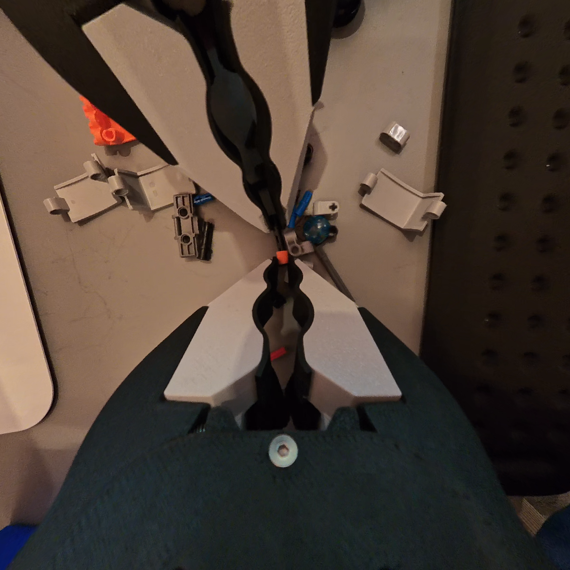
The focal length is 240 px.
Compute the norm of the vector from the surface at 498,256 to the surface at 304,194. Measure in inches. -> 4.5 in
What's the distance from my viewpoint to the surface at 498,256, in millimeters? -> 132 mm
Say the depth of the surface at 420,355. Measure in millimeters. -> 157 mm
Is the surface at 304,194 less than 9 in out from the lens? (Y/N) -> Y
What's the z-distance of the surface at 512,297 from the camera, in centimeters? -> 13.4 cm
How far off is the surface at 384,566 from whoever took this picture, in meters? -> 0.036 m
